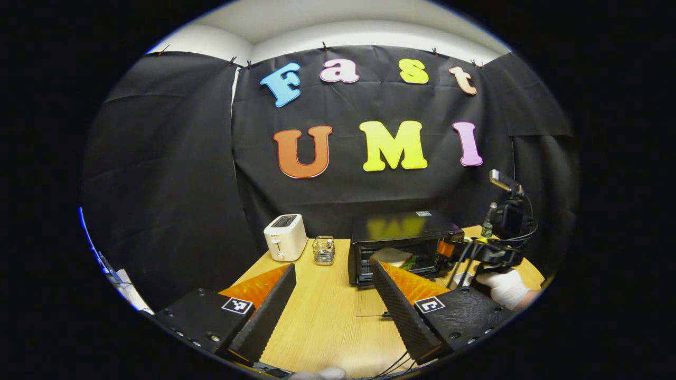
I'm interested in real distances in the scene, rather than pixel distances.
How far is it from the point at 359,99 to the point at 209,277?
1.328 meters

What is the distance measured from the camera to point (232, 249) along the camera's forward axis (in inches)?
29.39

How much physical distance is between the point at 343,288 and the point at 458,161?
36.32 inches

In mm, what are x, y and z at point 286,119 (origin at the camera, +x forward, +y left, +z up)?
(834, 279, 469)

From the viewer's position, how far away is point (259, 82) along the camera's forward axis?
0.768m

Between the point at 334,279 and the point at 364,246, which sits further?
the point at 334,279

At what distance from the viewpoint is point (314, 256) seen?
2.044 feet

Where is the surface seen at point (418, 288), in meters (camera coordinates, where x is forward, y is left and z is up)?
(0.086, -0.056, -0.073)

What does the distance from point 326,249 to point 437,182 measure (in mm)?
694

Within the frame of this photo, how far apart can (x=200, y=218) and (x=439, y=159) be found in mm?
1269

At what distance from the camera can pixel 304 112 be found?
824 mm

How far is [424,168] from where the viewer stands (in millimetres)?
820

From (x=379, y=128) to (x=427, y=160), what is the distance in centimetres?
33.2

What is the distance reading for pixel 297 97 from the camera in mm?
804

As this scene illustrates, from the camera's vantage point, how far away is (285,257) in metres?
0.614

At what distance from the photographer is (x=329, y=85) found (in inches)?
30.48

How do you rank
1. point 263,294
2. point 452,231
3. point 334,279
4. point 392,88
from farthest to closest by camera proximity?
point 392,88 > point 334,279 > point 452,231 > point 263,294

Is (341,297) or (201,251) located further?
(201,251)

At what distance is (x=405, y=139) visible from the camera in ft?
2.669

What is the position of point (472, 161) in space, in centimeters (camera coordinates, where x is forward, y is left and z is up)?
(74.5, -81.4, 21.7)

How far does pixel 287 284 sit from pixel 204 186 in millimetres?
785

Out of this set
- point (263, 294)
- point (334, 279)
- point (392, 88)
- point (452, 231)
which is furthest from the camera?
point (392, 88)

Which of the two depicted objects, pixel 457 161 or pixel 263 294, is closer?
pixel 263 294
